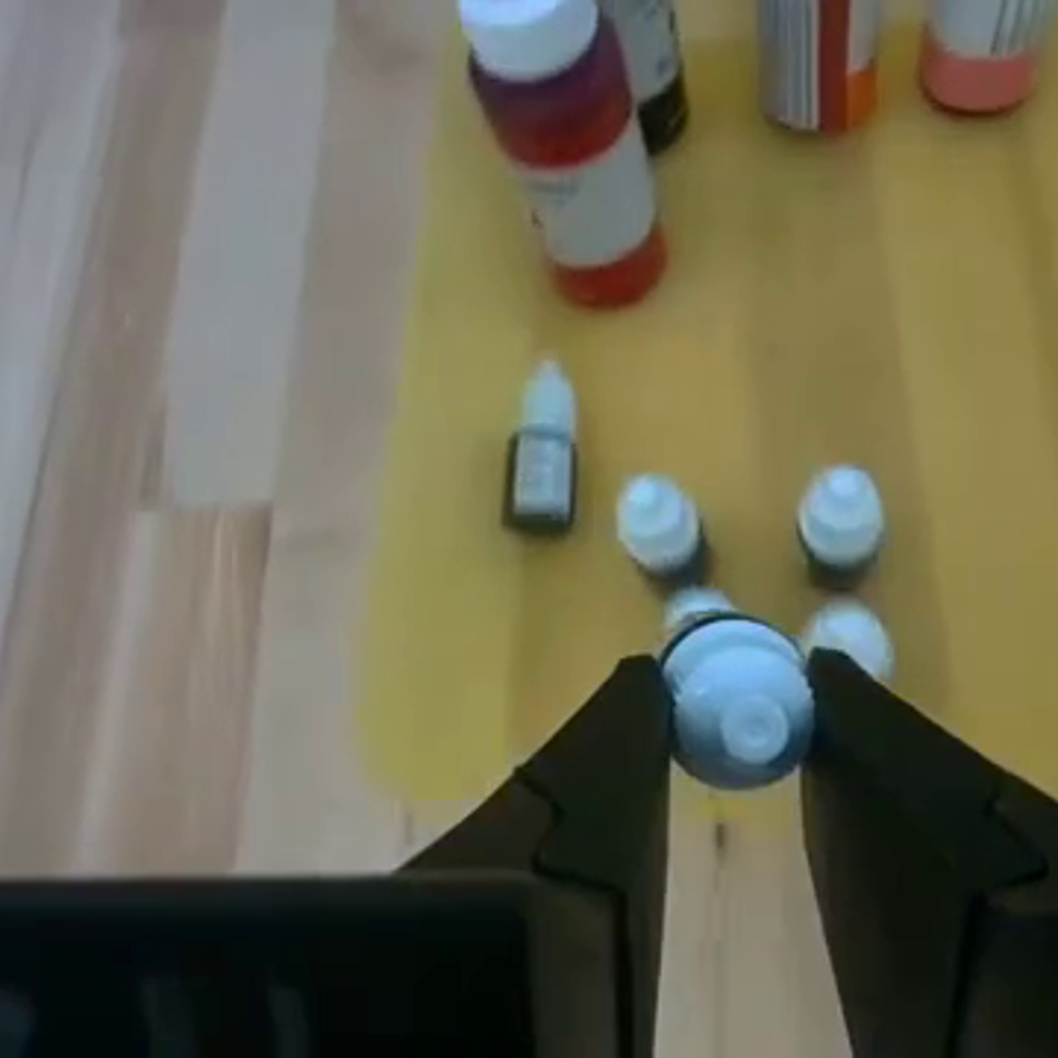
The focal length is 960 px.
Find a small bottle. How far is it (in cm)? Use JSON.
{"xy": [548, 54], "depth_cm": 19.9}
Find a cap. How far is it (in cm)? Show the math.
Location: (841, 509)
Edge pixels: (840, 468), (840, 562)
Size in pixels = 562 - 468 = 94 px
Actual size ≈ 2.2 cm
Distance from the camera = focal length × actual size / size in pixels = 960 × 2.2 / 94 = 22.5 cm
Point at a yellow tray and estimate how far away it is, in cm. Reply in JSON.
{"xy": [1012, 307], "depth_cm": 26.3}
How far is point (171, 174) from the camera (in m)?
0.332
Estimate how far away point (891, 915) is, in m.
0.071
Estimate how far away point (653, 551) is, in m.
0.218
